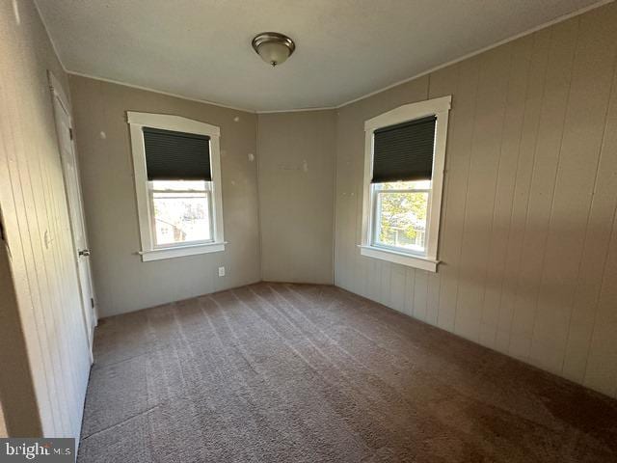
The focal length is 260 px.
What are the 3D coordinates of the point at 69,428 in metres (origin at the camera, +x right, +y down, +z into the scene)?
(-1.21, 1.00, 1.33)

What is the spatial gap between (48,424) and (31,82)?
1611 mm

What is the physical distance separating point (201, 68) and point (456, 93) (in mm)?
2308

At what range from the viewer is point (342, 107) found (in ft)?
11.3

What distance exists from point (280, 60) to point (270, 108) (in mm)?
1492

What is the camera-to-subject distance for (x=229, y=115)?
345 centimetres

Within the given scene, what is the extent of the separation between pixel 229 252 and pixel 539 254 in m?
3.30

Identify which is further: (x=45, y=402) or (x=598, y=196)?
(x=598, y=196)

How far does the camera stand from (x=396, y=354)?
2248 mm

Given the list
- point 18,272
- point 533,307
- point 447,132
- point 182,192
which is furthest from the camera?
point 182,192

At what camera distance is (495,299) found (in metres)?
2.24

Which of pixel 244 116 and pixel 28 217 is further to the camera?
pixel 244 116

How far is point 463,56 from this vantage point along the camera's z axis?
2.24 metres

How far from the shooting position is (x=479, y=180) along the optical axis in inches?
88.7

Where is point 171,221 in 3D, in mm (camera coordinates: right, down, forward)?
(-1679, -124, 3205)

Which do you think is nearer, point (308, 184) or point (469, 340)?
point (469, 340)

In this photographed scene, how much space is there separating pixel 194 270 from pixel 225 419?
213cm

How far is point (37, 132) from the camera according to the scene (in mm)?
1354

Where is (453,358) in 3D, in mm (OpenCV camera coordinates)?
(1213, 1060, 2191)

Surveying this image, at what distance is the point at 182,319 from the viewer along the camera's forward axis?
2.83 metres

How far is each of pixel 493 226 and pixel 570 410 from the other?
1299 mm

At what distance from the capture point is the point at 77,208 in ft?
7.83

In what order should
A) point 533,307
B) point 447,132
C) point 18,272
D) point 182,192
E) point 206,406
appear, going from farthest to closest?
point 182,192 > point 447,132 > point 533,307 > point 206,406 > point 18,272
